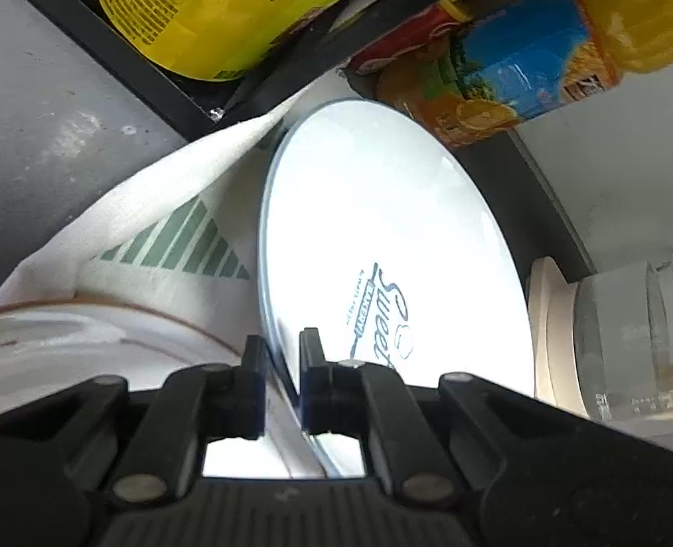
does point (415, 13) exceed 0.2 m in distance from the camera Nope
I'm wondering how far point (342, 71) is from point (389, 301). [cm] ~16.5 cm
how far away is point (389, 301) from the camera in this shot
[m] ~0.232 m
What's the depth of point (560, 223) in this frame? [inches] ~18.7 in
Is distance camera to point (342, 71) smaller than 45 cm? Yep
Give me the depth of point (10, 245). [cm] ~15.7 cm
